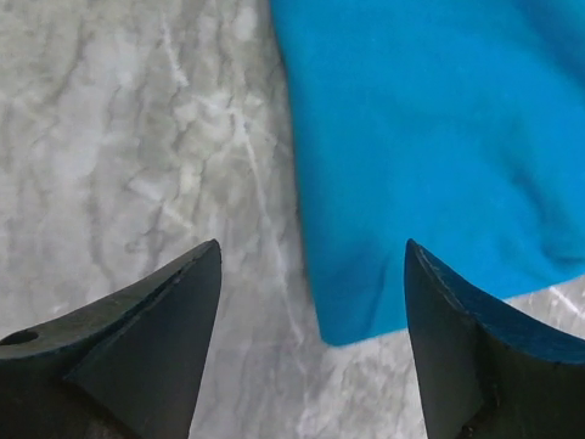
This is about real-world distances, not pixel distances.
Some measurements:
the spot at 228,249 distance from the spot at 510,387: 12.2 centimetres
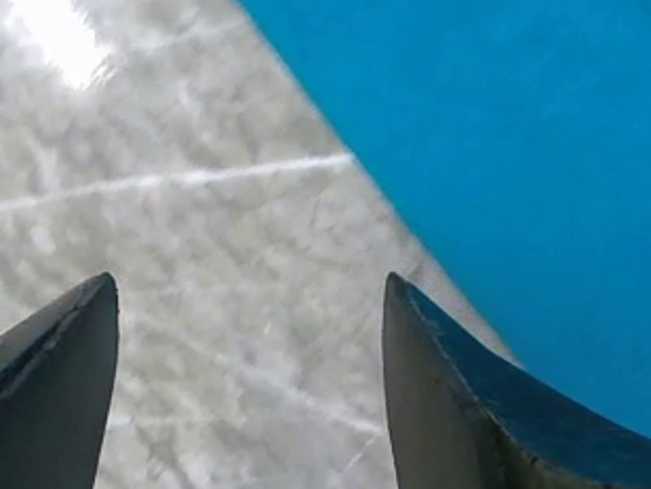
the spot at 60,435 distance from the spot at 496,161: 15.5 centimetres
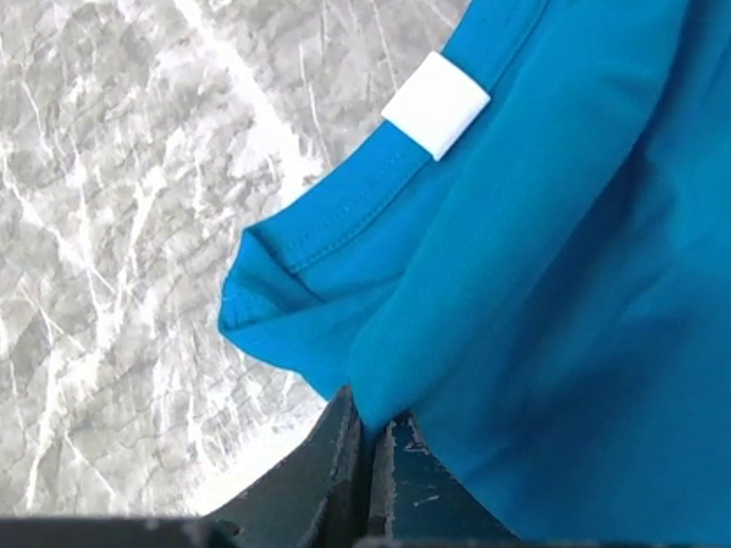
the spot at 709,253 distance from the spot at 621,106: 4.6 centimetres
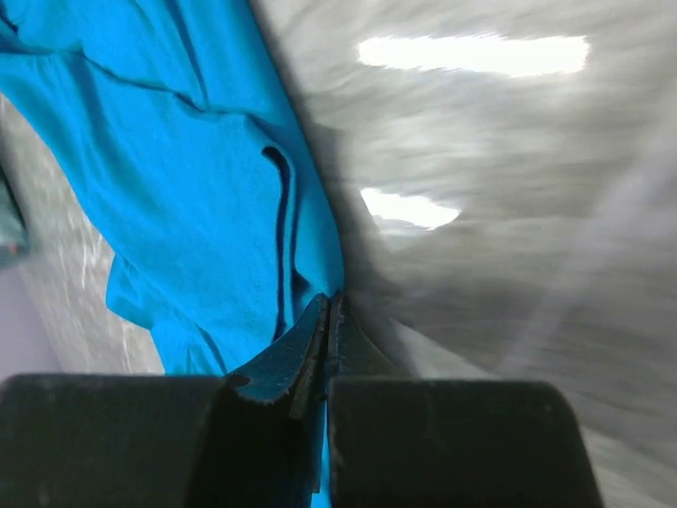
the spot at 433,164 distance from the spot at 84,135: 21.4 centimetres
